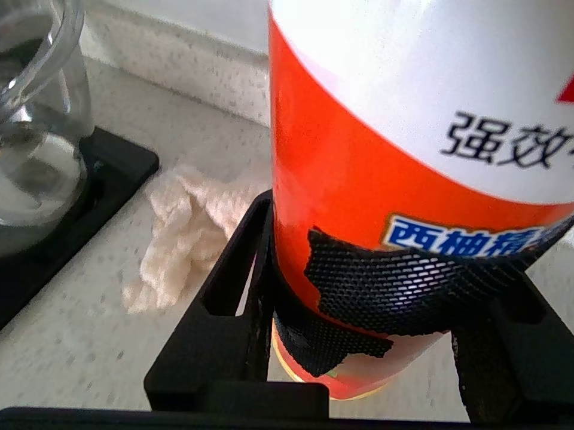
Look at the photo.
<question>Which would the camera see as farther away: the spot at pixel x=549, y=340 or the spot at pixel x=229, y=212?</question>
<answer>The spot at pixel x=229, y=212.</answer>
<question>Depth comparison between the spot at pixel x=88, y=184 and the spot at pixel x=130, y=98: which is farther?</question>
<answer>The spot at pixel x=130, y=98.</answer>
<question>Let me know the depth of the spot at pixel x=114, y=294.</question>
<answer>Approximately 192 mm.</answer>
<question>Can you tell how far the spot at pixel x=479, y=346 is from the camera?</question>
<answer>Approximately 86 mm.</answer>
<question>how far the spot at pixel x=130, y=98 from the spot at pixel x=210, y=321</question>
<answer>Approximately 229 mm.</answer>
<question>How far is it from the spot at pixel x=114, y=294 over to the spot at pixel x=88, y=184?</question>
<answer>Approximately 66 mm.</answer>
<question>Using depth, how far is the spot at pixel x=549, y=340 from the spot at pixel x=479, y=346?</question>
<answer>Approximately 15 mm.</answer>
